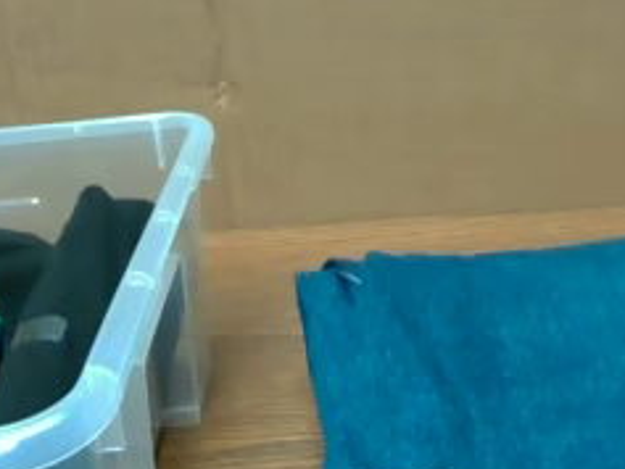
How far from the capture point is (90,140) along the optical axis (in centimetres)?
44.5

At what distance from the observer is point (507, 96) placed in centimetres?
60.4

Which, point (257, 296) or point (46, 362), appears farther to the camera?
point (257, 296)

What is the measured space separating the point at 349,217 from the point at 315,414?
0.241m

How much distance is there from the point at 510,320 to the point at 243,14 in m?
0.308

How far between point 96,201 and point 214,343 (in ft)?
0.436

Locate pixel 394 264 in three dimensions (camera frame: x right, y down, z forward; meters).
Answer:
(0.042, 0.016, 0.441)

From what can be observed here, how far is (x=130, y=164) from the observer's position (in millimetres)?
449

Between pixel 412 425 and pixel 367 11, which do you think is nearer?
pixel 412 425

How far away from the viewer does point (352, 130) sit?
24.39 inches

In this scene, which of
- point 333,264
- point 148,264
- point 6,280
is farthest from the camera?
point 333,264

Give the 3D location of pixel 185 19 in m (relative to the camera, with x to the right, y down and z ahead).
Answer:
(-0.088, -0.148, 0.595)

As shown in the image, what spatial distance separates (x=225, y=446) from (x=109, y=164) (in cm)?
15.8

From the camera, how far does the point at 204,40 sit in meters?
0.600

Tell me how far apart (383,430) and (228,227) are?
14.70 inches

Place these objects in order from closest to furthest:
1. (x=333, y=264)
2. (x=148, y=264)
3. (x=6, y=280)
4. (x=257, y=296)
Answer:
(x=148, y=264) → (x=6, y=280) → (x=333, y=264) → (x=257, y=296)

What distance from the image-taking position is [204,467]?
1.316 ft

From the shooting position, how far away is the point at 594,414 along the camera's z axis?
0.330 metres

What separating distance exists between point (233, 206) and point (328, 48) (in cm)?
13.9

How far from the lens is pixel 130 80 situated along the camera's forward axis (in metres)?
0.614

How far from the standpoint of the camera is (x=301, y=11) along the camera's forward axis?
58.8 cm

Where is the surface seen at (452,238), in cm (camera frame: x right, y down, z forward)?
(9.8, 0.3, 60.6)
